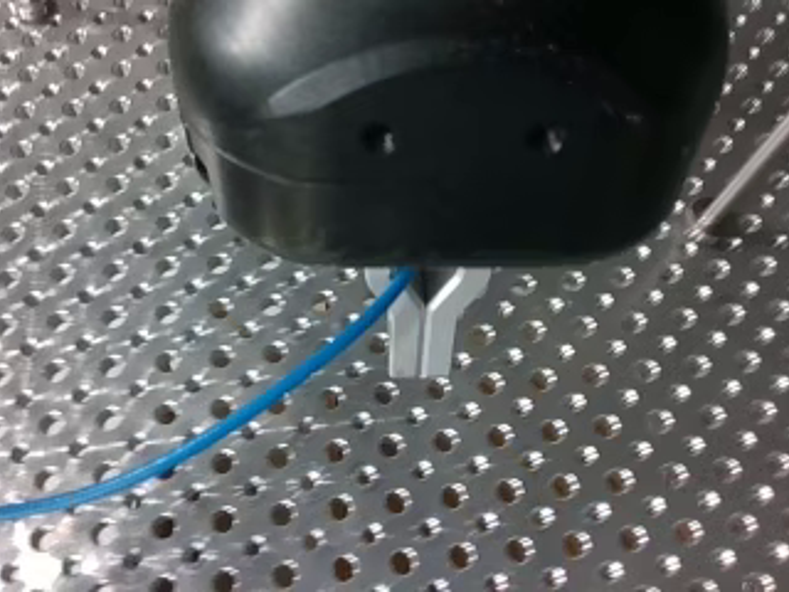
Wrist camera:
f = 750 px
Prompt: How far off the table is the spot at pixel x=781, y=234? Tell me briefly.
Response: Measured up from the table, the spot at pixel x=781, y=234 is at 0.0 cm.

